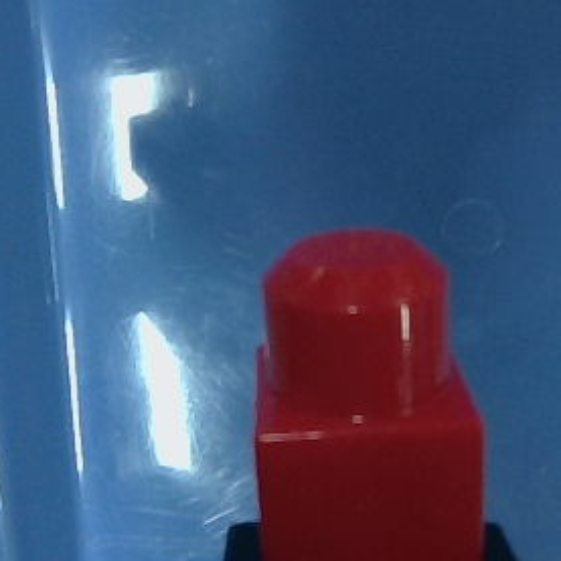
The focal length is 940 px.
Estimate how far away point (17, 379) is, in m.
0.228
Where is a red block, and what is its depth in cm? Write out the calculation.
Pixel: (369, 440)
Edges: (258, 454), (483, 454)
Size in pixels = 483 - 258 = 225 px
Real size ≈ 3.2 cm
Depth = focal length · real size / size in pixels = 940 · 3.2 / 225 = 13.4 cm
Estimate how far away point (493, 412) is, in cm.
26.0
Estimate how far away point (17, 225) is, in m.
0.223
